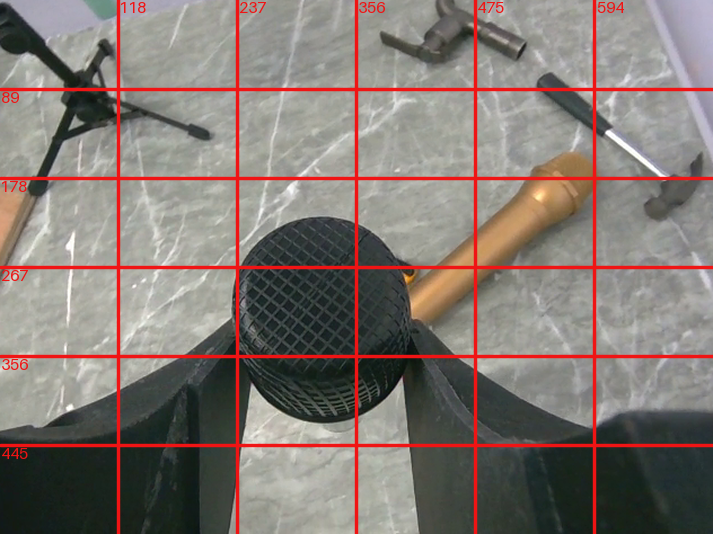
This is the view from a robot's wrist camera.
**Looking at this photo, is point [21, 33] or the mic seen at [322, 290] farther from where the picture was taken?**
point [21, 33]

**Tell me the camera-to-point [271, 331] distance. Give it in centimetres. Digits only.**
9.6

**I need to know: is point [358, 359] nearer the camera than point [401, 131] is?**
yep

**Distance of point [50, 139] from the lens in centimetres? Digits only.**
53.4

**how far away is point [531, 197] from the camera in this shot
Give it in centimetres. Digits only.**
39.2

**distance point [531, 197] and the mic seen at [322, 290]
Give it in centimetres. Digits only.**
33.2

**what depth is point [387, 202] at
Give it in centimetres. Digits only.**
45.2

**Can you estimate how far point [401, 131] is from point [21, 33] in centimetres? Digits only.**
33.2

